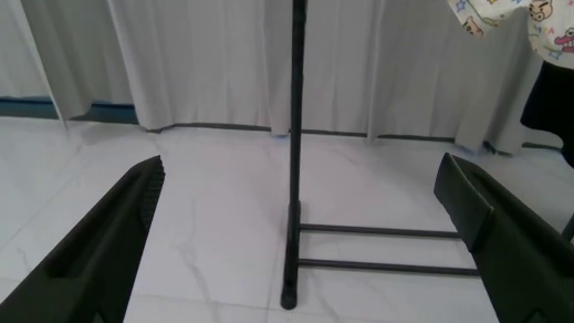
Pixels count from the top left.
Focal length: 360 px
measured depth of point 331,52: 1.495 meters
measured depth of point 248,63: 1.502 meters
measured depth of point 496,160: 1.509 meters
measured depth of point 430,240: 1.100 meters
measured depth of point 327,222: 1.170 meters
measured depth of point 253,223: 1.145 meters
